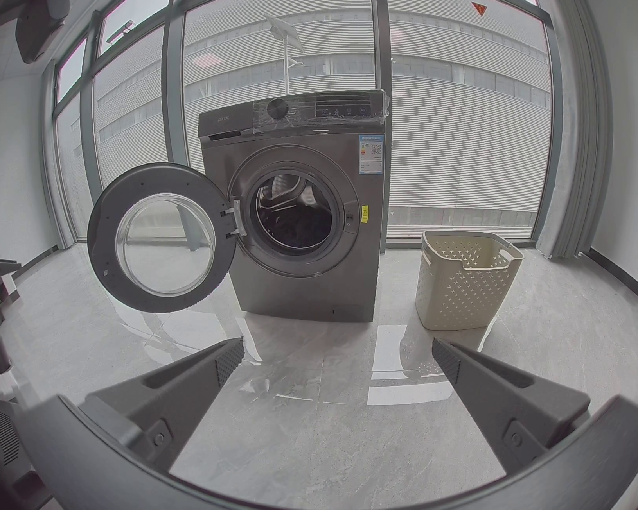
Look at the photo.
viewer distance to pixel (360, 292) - 73.8cm
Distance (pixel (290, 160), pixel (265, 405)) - 74.7cm
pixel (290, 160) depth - 55.3cm
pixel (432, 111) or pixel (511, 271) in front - pixel (511, 271)
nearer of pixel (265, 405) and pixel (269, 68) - pixel (265, 405)
